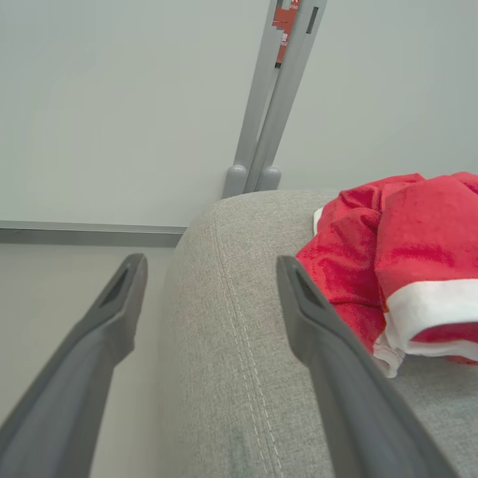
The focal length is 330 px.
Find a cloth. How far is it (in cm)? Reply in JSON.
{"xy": [437, 279], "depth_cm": 16.2}
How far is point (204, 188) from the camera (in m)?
0.64
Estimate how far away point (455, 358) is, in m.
0.19
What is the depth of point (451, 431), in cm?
17.1
